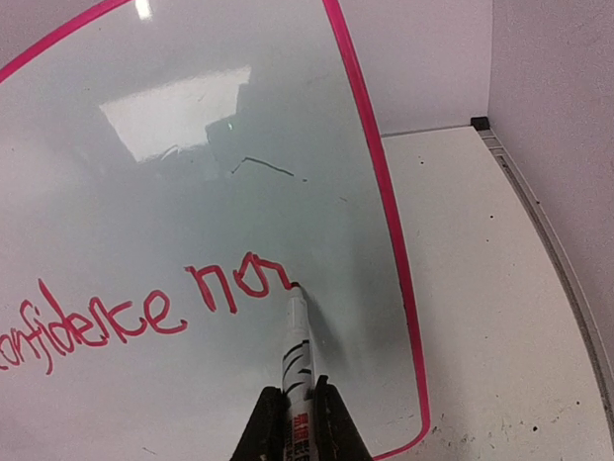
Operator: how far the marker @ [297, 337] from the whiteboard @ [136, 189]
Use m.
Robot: It comes to 0.096 m.
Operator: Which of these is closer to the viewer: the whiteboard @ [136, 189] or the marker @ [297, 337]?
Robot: The nearer one is the marker.
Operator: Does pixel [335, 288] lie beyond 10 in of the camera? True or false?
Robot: false
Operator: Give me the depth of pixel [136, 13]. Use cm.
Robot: About 11.5 cm from the camera.
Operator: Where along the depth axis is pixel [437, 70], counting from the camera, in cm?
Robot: Pixel [437, 70] sits about 44.5 cm away.
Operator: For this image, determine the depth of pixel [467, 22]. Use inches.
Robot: Roughly 15.1 in from the viewpoint.
